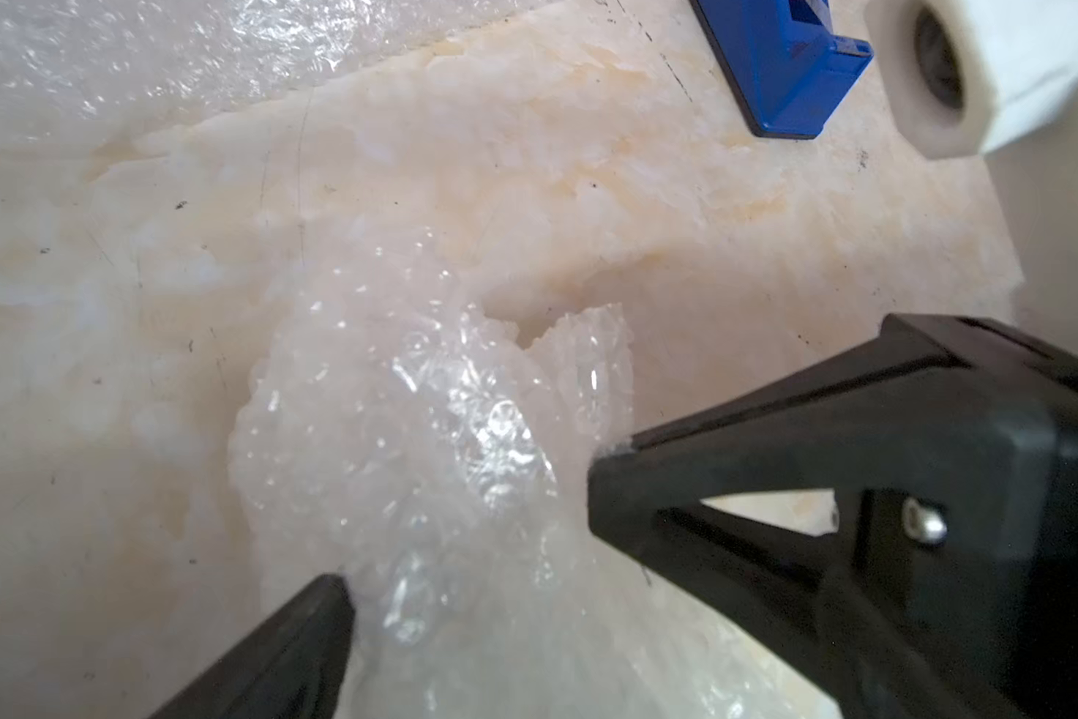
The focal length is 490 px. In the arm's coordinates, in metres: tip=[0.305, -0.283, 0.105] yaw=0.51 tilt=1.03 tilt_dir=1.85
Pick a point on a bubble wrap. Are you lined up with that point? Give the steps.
Bubble wrap: pixel (94, 11)
Spot straight below the gripper: (487, 608)
Gap right in the picture ≈ -0.149 m
Gap up in the picture ≈ 0.152 m
Picture right, in the arm's axes = (cos(yaw), sin(yaw)) = (cos(0.51), sin(0.51)) = (0.873, 0.488)
Picture up, in the arm's axes = (-sin(yaw), cos(yaw)) = (-0.488, 0.873)
Move = gap right × picture right + gap up × picture up = -0.149 × (0.873, 0.488) + 0.152 × (-0.488, 0.873) = (-0.204, 0.060) m
New position = tip + move = (0.305, -0.283) + (-0.204, 0.060) = (0.101, -0.223) m
Length of the move = √((-0.204)² + 0.060²) = 0.213 m
Lined up (within 0.02 m)? 0.213 ≥ 0.02, so no
